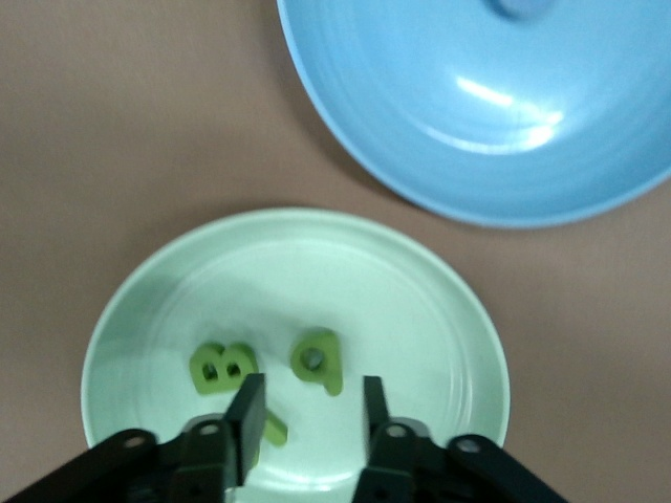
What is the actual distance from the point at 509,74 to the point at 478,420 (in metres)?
0.160

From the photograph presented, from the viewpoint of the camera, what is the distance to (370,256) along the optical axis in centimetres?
18.5

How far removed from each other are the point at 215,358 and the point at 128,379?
1.69 inches

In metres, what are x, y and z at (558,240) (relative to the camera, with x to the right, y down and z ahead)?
(0.106, -0.007, 0.195)

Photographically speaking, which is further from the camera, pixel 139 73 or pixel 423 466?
pixel 139 73

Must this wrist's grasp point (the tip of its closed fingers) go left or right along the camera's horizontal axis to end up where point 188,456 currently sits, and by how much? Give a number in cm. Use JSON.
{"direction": "left", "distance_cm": 2.8}

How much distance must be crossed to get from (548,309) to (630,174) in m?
0.072

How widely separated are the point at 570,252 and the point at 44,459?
295 mm

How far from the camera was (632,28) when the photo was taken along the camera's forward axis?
0.170 metres

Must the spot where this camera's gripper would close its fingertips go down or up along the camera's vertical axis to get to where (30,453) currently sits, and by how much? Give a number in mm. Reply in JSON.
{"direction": "down", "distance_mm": 44}

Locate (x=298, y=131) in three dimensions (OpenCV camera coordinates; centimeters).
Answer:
(-1.8, -5.5, 18.0)

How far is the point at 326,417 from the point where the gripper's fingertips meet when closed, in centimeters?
4.9

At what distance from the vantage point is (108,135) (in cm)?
17.8

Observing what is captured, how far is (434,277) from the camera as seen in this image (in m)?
0.181

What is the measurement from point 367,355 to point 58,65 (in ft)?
0.617

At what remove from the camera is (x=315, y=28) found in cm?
15.7

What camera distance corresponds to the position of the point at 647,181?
168 mm

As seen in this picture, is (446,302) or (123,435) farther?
(446,302)

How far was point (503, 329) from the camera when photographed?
0.675ft

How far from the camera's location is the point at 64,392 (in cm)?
20.8

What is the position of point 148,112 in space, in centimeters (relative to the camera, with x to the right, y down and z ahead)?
(-8.3, -6.3, 17.6)

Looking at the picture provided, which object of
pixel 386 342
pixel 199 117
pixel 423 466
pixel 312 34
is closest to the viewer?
pixel 423 466

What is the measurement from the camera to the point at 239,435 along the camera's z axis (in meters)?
0.123

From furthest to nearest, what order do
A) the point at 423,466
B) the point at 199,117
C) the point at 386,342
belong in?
the point at 386,342 > the point at 199,117 > the point at 423,466

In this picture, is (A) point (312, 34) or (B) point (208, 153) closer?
(A) point (312, 34)

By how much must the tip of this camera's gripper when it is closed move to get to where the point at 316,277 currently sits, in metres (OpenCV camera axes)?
(0.000, -0.052, 0.025)

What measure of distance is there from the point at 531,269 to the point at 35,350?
0.250 meters
